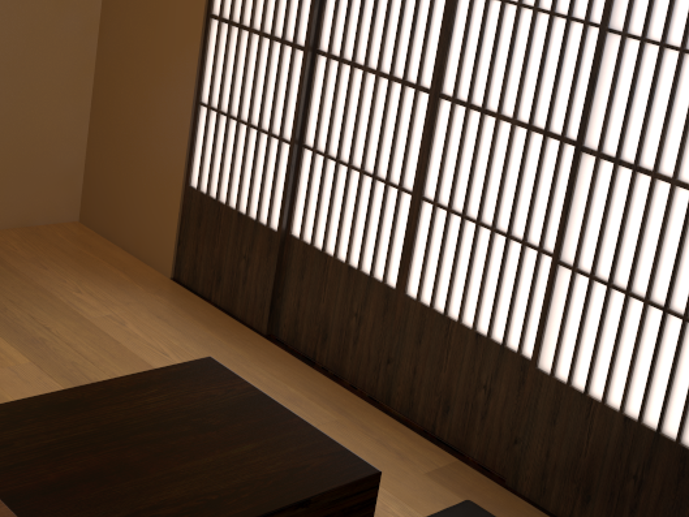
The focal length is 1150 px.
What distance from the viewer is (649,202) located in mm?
3374

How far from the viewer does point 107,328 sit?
4685 mm

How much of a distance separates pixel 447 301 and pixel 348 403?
0.58 metres

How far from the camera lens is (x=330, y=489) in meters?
1.90

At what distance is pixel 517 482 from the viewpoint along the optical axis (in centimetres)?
390

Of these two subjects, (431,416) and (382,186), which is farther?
(382,186)

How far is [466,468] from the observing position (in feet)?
13.2

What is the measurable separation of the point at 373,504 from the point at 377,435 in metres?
2.18

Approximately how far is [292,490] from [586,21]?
2121mm

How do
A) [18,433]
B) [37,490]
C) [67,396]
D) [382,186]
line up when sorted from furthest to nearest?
[382,186]
[67,396]
[18,433]
[37,490]

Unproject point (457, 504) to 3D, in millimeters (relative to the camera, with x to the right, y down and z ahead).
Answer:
(369, 789, 3784)

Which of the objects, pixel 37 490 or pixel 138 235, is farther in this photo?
pixel 138 235

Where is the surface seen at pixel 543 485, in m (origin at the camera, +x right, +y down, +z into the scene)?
(0.66, 0.74, 3.82)

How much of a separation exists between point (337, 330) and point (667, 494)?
5.02ft

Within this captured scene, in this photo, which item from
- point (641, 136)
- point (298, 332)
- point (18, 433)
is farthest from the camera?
point (298, 332)

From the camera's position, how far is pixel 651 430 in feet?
11.4

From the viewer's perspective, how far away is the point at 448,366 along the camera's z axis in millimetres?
4122

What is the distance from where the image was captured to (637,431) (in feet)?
11.5

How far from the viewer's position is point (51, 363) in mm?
4341

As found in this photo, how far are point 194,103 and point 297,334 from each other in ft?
3.62

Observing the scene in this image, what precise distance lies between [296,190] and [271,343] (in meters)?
0.63

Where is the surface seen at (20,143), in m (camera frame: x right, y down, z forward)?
(-1.47, -0.53, 5.44)
